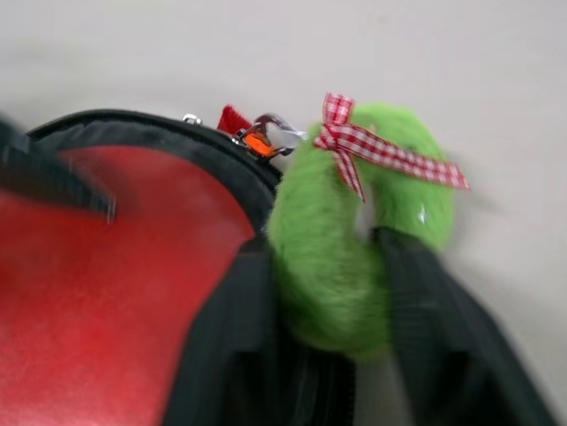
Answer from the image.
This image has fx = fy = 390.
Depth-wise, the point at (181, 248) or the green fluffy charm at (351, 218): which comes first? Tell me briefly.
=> That would be the green fluffy charm at (351, 218).
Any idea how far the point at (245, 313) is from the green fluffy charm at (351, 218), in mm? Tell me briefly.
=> About 35 mm, straight-line.
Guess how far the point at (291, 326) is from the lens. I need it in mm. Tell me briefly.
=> I'd estimate 85 mm.
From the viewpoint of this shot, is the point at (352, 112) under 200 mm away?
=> yes
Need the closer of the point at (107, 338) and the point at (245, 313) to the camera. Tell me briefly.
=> Closer: the point at (245, 313)
